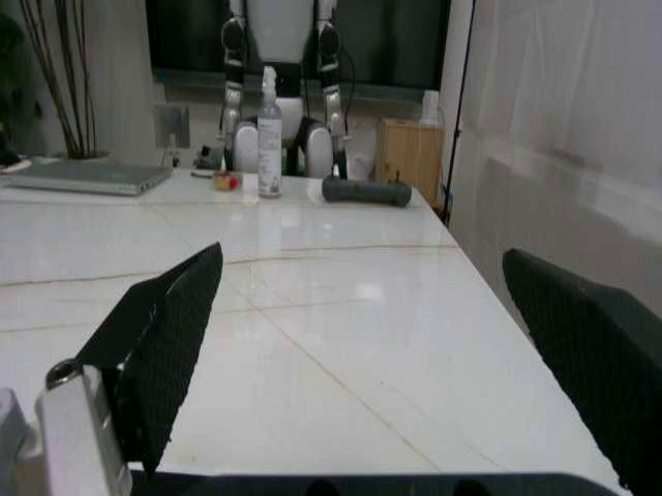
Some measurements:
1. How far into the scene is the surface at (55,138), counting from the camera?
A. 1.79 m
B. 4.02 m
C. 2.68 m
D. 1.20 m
C
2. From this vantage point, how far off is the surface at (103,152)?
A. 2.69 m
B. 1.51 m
A
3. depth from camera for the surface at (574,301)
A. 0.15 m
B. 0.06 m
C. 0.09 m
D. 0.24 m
C
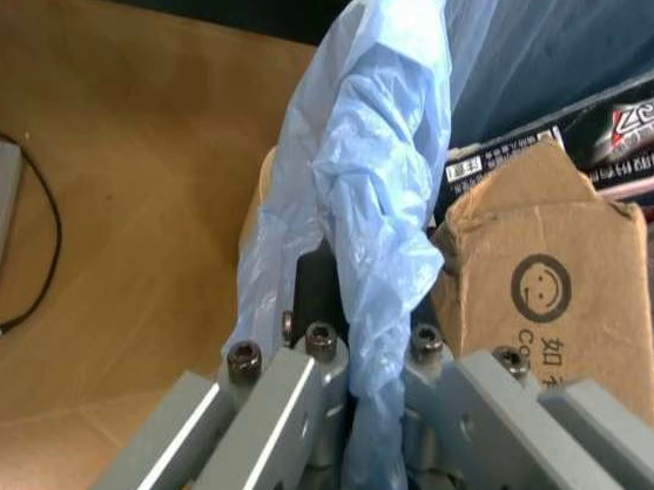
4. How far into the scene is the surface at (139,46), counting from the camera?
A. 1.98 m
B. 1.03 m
B
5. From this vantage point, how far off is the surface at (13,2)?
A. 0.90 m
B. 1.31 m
A
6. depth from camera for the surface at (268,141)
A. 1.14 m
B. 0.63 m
A
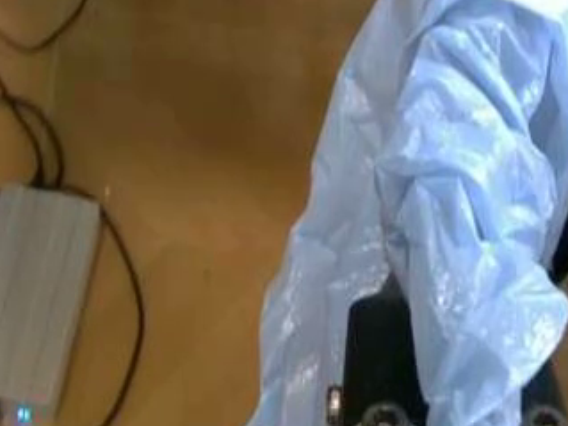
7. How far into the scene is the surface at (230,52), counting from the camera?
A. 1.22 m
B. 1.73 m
A
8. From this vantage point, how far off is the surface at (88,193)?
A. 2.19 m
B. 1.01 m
B
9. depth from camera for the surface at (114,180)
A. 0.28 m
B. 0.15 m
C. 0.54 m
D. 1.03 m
D
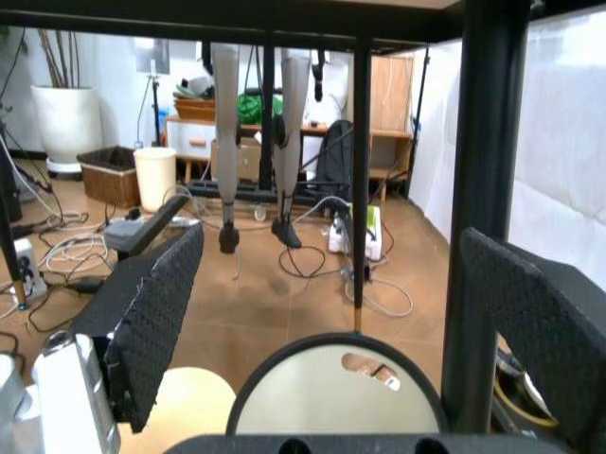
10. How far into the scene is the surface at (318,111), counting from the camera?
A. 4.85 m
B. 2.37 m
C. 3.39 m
B
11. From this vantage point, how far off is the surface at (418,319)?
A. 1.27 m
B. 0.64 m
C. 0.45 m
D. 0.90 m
A
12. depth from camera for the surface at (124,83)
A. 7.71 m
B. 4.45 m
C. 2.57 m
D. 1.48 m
C
